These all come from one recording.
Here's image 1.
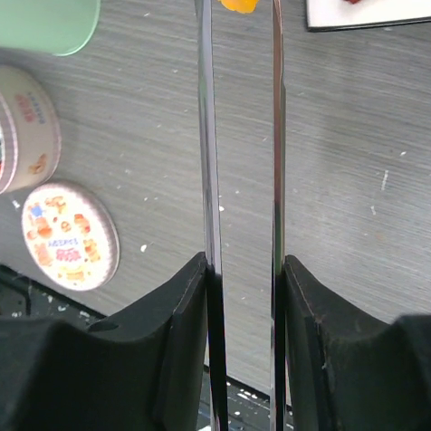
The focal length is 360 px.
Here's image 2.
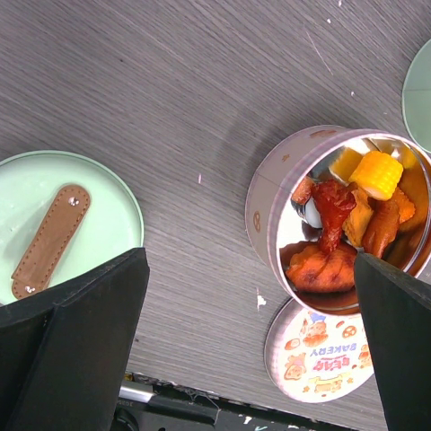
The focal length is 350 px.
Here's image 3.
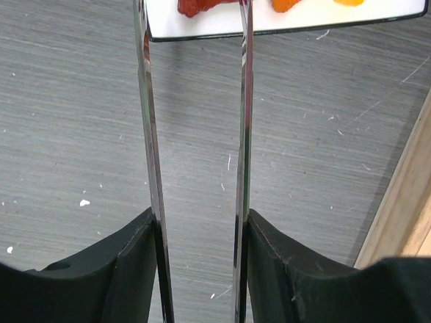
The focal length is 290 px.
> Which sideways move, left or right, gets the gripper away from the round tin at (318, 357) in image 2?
left
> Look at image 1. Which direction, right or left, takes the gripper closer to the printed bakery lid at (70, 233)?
left
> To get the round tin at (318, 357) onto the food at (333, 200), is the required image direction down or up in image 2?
up
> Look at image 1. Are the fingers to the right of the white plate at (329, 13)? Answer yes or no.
No.
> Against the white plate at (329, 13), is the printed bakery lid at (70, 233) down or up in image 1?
down
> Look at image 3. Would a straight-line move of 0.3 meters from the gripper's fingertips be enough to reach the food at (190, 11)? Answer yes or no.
Yes.
